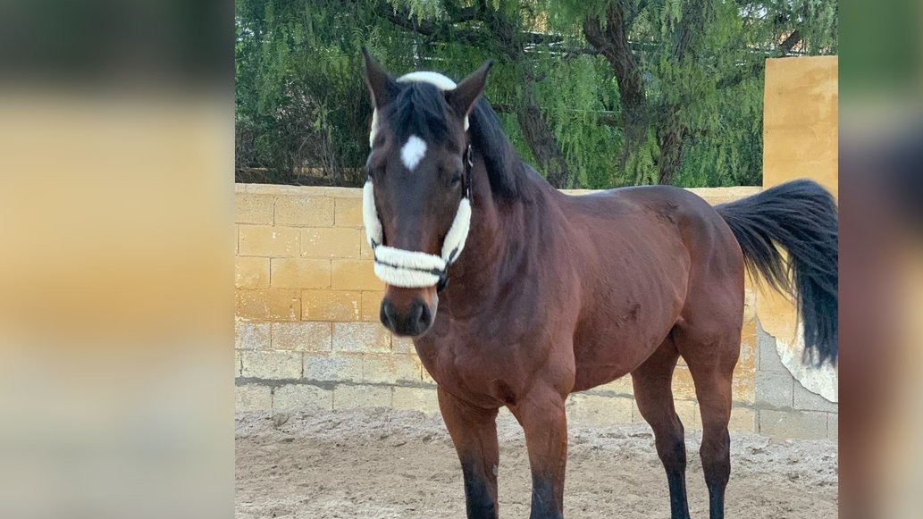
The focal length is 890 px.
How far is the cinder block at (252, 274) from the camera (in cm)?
630.5
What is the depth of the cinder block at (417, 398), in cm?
628.1
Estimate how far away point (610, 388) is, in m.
5.934
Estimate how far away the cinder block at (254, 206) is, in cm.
624.6
